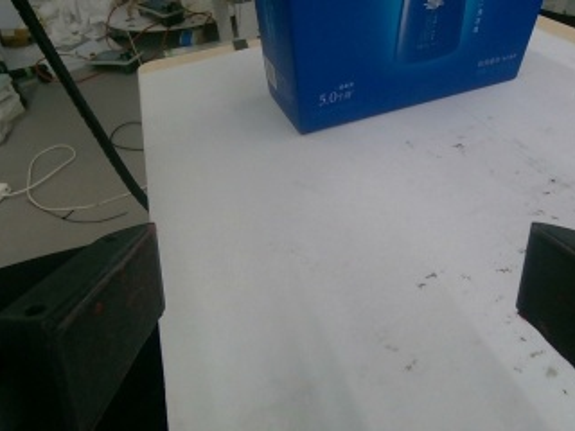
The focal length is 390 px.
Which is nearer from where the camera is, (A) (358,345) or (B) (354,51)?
(A) (358,345)

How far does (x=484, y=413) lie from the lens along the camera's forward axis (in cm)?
18.2

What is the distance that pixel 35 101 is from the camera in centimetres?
208.5

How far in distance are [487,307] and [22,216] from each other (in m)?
1.57

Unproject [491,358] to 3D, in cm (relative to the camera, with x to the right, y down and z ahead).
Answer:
(10.7, 7.5, 19.8)

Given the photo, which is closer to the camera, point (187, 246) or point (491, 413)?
point (491, 413)

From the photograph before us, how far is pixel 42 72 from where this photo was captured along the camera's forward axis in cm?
231.2

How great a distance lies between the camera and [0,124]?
183.7cm

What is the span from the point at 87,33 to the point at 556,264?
111.23 inches

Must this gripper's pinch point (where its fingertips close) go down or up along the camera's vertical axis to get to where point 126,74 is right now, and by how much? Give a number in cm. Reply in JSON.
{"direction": "up", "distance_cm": 80.4}

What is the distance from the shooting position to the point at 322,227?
28.5 centimetres

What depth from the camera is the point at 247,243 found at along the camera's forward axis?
0.936 feet

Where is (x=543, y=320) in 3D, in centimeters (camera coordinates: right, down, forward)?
(5.6, 2.3, 8.3)

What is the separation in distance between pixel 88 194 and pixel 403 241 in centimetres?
138.7

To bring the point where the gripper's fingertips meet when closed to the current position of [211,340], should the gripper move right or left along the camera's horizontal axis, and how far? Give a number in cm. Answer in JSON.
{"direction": "left", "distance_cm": 5.8}

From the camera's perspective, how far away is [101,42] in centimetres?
238.8

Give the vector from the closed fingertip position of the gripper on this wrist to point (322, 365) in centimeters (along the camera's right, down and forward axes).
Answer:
(0.5, 7.4, 9.8)

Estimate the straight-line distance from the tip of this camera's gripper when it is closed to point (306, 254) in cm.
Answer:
15.9

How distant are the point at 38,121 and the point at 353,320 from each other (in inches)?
84.72

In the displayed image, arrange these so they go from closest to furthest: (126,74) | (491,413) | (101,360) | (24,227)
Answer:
(101,360), (491,413), (24,227), (126,74)

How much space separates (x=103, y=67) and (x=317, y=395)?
8.265 feet

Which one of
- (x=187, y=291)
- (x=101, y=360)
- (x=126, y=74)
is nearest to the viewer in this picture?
(x=101, y=360)

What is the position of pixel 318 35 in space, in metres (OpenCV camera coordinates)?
(0.025, -0.144, 0.309)

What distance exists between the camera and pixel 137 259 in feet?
0.27

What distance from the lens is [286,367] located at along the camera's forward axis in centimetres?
21.3

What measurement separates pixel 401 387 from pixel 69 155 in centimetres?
174.1
